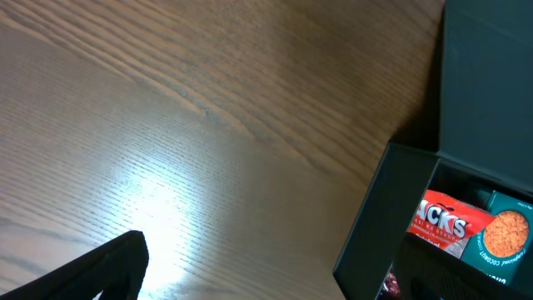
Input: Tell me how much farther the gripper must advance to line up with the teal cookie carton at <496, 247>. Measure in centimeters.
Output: About 15.5 cm
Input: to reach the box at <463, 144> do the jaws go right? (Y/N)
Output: Y
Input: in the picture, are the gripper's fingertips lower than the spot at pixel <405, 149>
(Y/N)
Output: Y
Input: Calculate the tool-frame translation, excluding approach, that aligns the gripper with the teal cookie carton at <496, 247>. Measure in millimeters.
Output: 260 mm right, then 160 mm down
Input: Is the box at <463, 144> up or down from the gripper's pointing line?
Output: Down
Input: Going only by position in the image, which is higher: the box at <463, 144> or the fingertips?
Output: The box at <463, 144>
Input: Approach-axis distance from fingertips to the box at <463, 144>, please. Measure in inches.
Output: About 6.2 in
